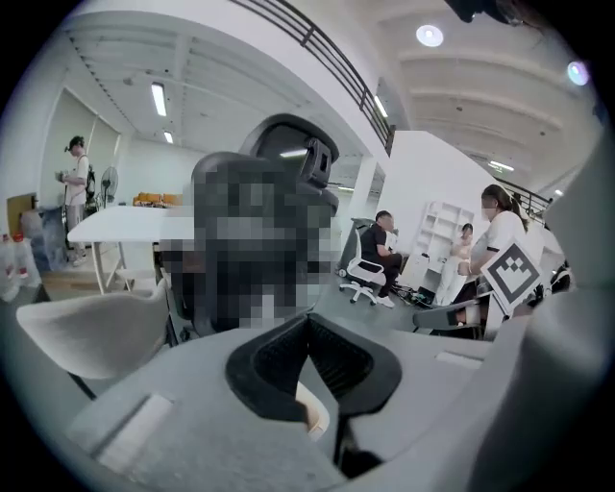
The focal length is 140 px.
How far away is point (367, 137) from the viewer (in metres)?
2.24

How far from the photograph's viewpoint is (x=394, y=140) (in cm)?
296.7

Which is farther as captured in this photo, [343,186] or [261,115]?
[343,186]

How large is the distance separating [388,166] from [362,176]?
1.06 metres

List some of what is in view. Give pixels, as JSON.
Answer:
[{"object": "bin", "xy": [311, 415]}]

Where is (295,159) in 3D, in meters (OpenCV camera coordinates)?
(-0.031, -0.227, 0.355)

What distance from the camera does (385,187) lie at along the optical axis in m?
3.15

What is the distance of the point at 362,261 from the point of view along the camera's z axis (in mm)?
1677

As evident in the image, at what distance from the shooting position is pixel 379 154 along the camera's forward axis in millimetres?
2699

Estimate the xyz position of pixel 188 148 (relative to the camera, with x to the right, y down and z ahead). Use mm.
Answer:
(-4144, -3346, 3683)

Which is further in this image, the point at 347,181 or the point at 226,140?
the point at 347,181

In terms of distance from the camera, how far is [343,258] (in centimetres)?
247.5

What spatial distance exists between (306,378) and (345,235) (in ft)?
7.71

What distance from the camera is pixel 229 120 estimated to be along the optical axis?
2494 millimetres

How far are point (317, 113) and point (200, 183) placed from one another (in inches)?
93.22

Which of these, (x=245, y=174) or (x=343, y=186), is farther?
(x=343, y=186)

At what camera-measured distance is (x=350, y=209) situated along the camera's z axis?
290.5cm

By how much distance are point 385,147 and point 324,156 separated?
4.07 m
